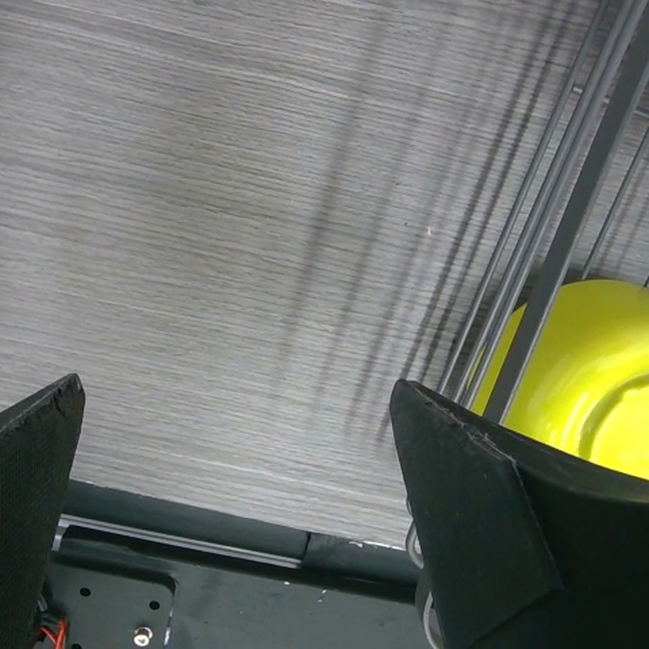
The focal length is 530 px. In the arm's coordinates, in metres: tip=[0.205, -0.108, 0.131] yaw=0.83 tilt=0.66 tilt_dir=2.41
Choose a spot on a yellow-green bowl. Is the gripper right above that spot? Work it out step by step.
Yellow-green bowl: pixel (618, 367)
Where the gripper would land: (245, 313)
Gap right in the image ≈ 0.140 m
Gap up in the image ≈ -0.006 m
Image right, in the arm's axes = (cos(yaw), sin(yaw)) = (cos(0.83), sin(0.83)) = (0.675, 0.738)
Image up, in the arm's axes = (-sin(yaw), cos(yaw)) = (-0.738, 0.675)
Move = gap right × image right + gap up × image up = 0.140 × (0.675, 0.738) + (-0.006) × (-0.738, 0.675) = (0.099, 0.099) m
Target = tip + move = (0.205, -0.108) + (0.099, 0.099) = (0.304, -0.009) m
Length of the move = √(0.099² + 0.099²) = 0.140 m
Lined up (within 0.02 m)? 0.140 ≥ 0.02, so no
